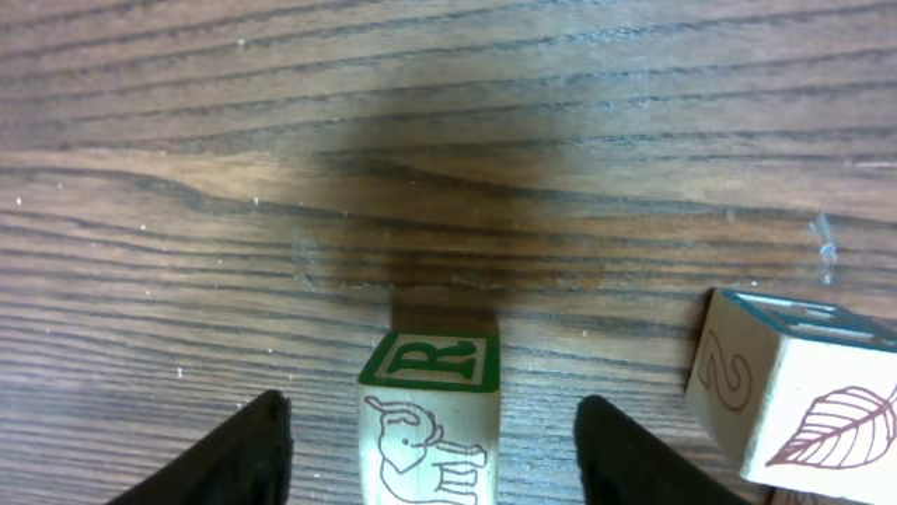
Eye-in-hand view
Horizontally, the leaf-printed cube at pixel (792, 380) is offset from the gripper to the right.
